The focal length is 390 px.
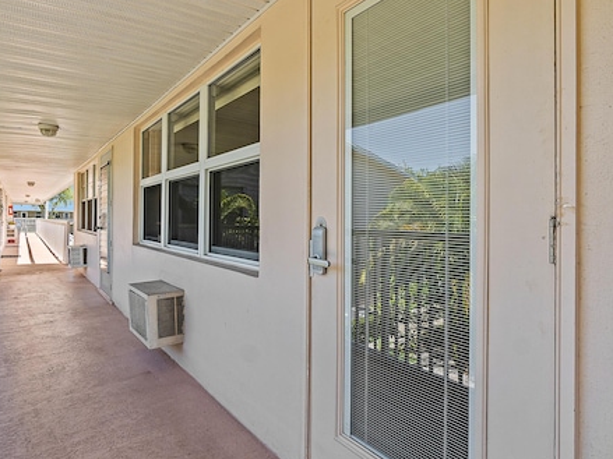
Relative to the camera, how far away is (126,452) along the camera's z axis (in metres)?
2.22

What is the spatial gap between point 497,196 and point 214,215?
7.31 ft

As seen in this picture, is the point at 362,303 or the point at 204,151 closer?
the point at 362,303

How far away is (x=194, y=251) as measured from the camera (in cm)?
326

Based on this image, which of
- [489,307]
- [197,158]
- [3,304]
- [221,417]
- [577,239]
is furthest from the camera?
[3,304]

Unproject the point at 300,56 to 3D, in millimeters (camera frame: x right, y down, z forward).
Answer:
(-27, -874, 1924)

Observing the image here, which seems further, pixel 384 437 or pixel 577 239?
pixel 384 437

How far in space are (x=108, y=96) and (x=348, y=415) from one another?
360 centimetres

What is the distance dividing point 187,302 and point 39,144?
471cm

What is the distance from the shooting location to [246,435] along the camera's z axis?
2389 millimetres

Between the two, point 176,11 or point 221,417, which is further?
point 221,417

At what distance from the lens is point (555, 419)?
1036 mm

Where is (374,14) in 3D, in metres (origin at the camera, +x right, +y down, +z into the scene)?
(0.28, -0.88, 1.55)

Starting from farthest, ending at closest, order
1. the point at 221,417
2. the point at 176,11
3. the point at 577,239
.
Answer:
the point at 221,417
the point at 176,11
the point at 577,239

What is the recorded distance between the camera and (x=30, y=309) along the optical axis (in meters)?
5.45

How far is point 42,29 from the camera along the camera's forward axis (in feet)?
7.80

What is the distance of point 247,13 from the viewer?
7.33 ft

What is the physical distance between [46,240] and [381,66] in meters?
15.5

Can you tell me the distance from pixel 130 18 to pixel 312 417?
241cm

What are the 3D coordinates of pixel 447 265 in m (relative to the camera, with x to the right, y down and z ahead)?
(0.47, 0.12, 1.31)

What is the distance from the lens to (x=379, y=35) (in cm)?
154

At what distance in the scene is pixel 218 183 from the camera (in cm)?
293

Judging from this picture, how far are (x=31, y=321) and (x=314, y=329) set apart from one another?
4529mm
